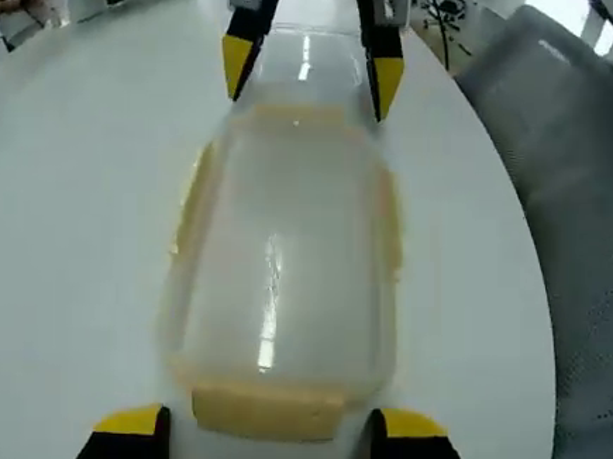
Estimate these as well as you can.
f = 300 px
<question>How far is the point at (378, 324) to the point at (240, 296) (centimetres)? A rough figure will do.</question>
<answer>Straight line: 7 centimetres.</answer>
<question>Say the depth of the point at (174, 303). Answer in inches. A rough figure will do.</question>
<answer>Approximately 5 inches.</answer>
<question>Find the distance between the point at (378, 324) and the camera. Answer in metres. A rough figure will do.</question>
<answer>Maybe 0.13 metres.</answer>
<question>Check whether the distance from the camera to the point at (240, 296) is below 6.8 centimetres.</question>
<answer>no</answer>
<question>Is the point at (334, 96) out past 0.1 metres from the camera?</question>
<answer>yes</answer>
